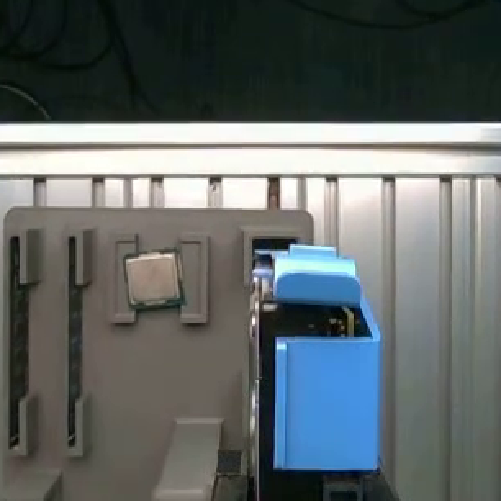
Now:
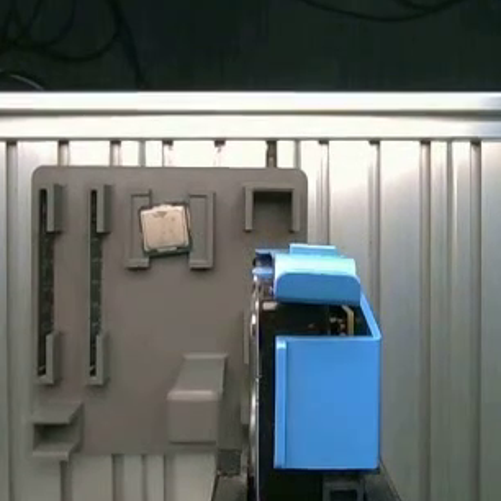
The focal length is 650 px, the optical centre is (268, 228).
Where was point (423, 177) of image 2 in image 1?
[443, 218]
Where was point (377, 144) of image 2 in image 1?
[391, 182]
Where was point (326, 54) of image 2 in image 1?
[329, 64]
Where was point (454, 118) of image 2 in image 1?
[477, 152]
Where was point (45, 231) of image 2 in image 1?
[17, 283]
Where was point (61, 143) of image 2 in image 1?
[37, 181]
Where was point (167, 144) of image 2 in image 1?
[156, 182]
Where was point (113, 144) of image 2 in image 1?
[96, 183]
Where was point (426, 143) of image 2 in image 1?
[446, 180]
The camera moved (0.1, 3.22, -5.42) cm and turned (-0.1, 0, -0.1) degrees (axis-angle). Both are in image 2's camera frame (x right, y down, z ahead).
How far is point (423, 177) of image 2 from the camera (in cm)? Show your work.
Same point in image 1: (443, 218)
Lens distortion: small
Corrected for the turn = (443, 218) rotated by (0.1, 0, 0.1) degrees = (443, 217)
Parallax in y = 217 − 177 = 40 px
Pixels from centre = 217 − 228 = -11 px
Depth = (focal length × move down − pixels from centre × move ahead) / parallax = (650 × 3.22 − (-11) × (-5.42)) / 40 = (2093 − 59.62) / 40 = 2033.38 / 40 = 50.8 cm
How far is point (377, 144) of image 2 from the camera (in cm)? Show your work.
Same point in image 1: (391, 182)
Lens distortion: small
Corrected for the turn = (391, 182) rotated by (0.1, 0, 0.1) degrees = (391, 181)
Parallax in y = 181 − 144 = 37 px
Pixels from centre = 181 − 228 = -47 px
Depth = (focal length × move down − pixels from centre × move ahead) / parallax = (650 × 3.22 − (-47) × (-5.42)) / 37 = (2093 − 254.74) / 37 = 1838.26 / 37 = 49.7 cm
